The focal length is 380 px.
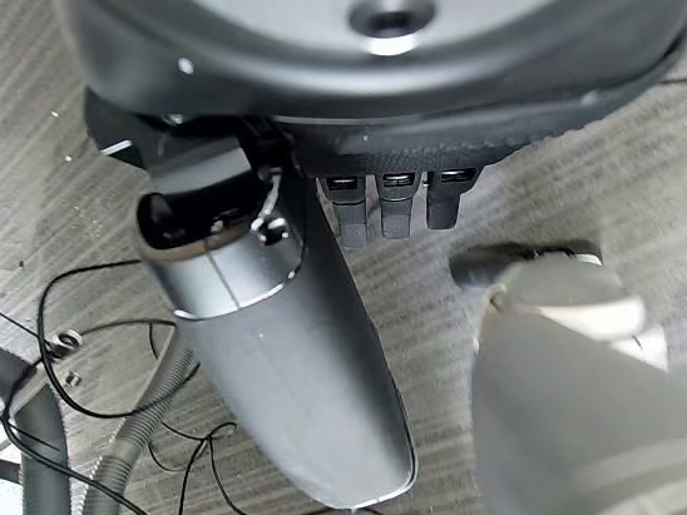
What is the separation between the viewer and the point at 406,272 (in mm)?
647

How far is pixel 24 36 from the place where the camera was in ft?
2.991

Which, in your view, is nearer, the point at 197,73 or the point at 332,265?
the point at 197,73

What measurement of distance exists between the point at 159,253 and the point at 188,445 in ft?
3.041

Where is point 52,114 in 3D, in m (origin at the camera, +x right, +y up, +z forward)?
(-0.679, 0.332, 0.895)

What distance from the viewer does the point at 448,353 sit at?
63.3cm

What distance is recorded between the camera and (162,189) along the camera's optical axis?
0.209 feet

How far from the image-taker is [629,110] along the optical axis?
52.5 cm

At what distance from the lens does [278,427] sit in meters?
0.084

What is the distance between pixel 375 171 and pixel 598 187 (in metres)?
0.584

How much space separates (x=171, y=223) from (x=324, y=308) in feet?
0.107

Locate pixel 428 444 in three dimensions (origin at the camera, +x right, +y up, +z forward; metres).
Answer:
(0.149, -0.331, 0.661)

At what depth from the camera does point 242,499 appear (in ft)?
2.598

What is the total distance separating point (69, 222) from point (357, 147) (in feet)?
3.476

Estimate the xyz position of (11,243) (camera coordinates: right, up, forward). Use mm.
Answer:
(-866, 35, 990)

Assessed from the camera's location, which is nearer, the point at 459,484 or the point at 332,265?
the point at 332,265

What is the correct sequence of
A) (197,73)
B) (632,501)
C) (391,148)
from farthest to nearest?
(632,501) > (391,148) > (197,73)

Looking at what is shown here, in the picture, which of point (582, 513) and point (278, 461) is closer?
point (278, 461)

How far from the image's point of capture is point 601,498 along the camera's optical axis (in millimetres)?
135

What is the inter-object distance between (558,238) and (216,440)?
30.04 inches

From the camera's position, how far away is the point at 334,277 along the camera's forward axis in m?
0.079

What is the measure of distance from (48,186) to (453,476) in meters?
1.092

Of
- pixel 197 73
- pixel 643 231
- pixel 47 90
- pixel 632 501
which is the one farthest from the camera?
pixel 47 90
